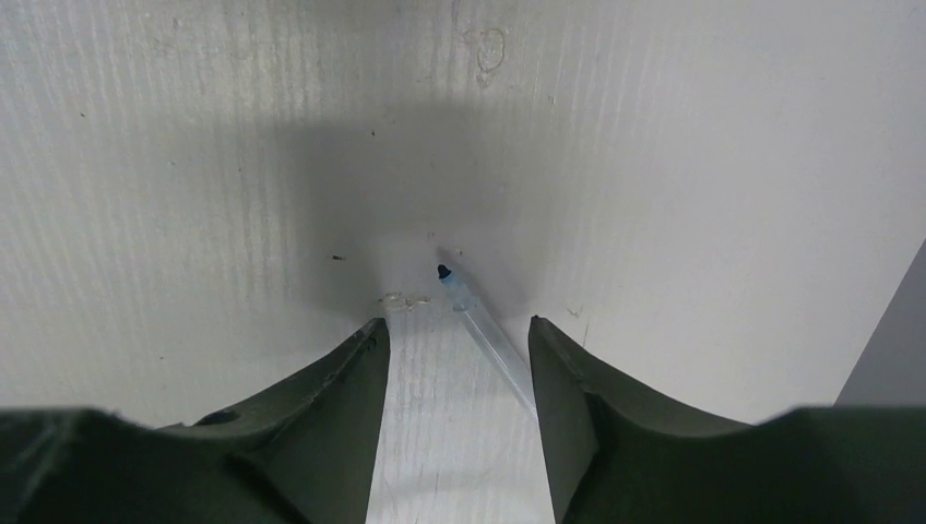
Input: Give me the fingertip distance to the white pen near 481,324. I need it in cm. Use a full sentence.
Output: The distance from the fingertips to the white pen near 481,324 is 1.4 centimeters.
